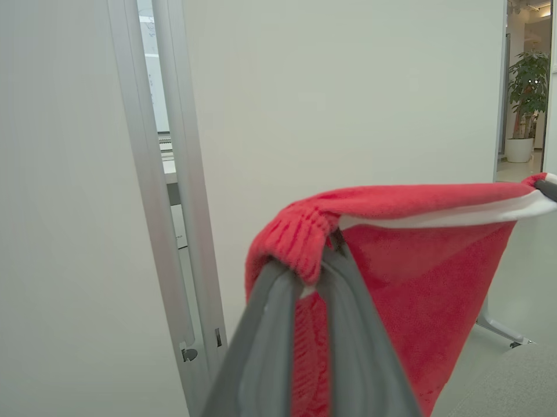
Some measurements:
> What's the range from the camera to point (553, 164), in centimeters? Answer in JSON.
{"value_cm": 295.1}
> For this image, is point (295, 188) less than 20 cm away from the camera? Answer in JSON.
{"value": false}
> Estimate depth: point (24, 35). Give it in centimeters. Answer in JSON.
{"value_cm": 29.9}
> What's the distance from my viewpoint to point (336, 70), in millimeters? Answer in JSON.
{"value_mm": 494}
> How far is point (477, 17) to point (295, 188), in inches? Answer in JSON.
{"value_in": 28.2}
